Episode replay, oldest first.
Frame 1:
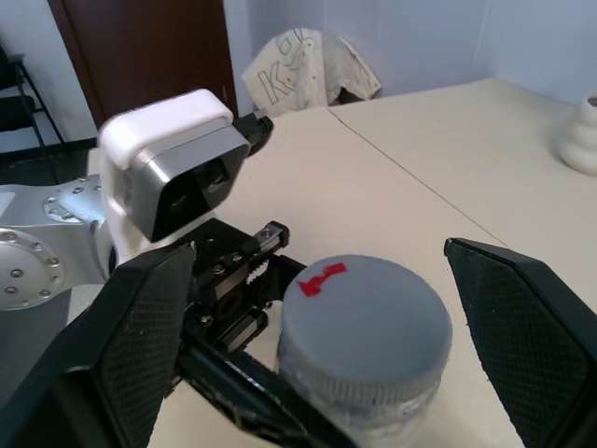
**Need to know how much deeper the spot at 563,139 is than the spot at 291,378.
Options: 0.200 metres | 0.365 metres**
0.365 metres

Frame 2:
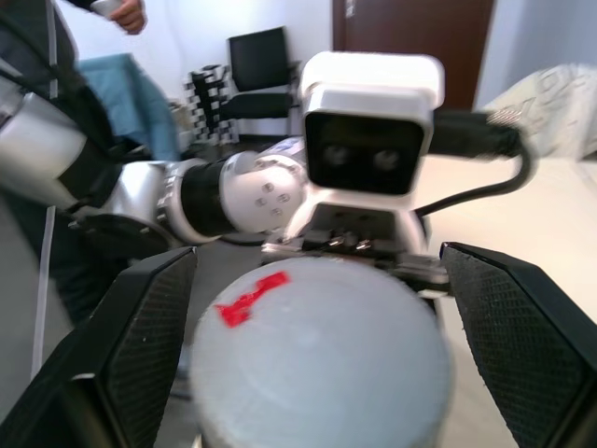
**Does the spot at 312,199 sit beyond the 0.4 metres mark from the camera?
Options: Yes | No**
No

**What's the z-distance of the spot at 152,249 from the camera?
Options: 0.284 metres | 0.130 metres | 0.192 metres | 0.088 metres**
0.284 metres

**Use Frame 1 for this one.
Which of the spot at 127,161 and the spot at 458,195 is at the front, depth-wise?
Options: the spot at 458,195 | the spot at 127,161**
the spot at 127,161

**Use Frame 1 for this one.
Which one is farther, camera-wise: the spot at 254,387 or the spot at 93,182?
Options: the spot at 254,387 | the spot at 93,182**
the spot at 93,182

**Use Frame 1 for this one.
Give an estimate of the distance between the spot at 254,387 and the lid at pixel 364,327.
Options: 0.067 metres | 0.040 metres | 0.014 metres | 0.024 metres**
0.040 metres

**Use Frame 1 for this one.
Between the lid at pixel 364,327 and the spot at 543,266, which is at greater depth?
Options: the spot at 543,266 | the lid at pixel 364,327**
the lid at pixel 364,327

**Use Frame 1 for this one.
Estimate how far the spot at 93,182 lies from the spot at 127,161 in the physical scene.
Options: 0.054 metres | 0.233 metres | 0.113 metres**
0.113 metres

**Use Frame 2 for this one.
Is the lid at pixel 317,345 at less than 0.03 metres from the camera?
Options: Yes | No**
No

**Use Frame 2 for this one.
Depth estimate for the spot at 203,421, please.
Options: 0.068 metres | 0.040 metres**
0.068 metres

